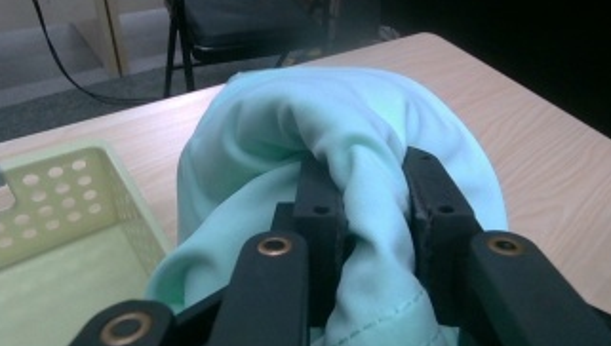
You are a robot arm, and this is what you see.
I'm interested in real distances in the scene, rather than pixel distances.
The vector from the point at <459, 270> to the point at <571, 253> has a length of 394mm.
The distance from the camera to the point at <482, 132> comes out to 514mm.
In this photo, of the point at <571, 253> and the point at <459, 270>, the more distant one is the point at <571, 253>.
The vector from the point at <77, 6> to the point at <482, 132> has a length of 1357mm.
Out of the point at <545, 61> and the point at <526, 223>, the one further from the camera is the point at <545, 61>.
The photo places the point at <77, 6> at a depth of 1336mm.
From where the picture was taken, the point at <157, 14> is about 1710mm away.
